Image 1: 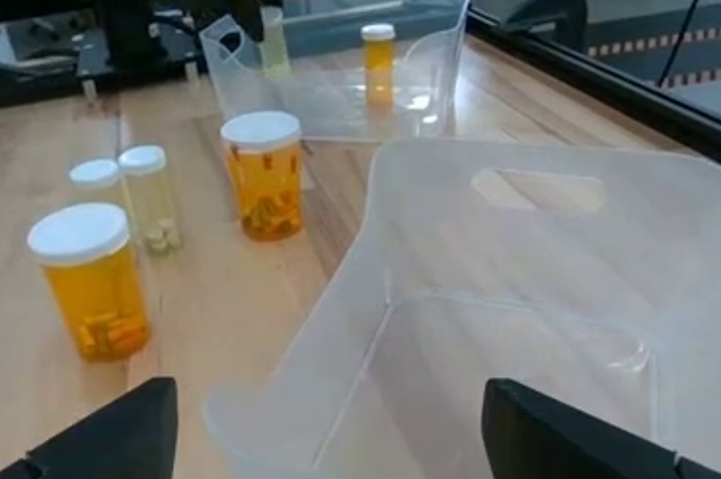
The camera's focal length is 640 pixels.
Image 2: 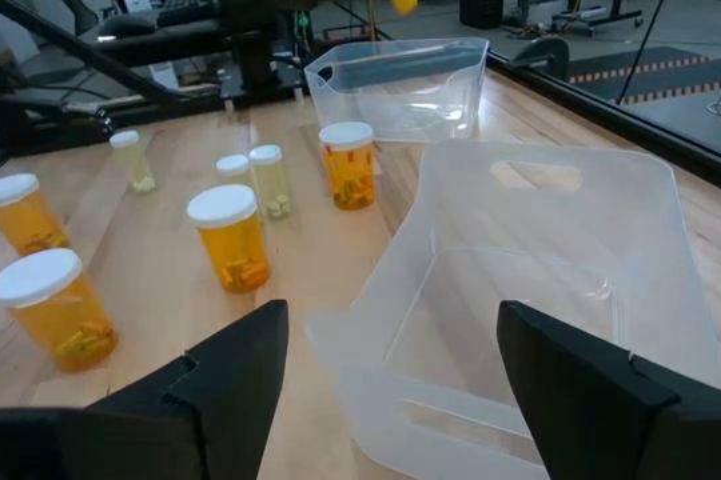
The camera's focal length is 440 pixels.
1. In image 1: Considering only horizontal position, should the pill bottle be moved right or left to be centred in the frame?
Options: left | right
right
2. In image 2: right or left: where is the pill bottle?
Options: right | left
left
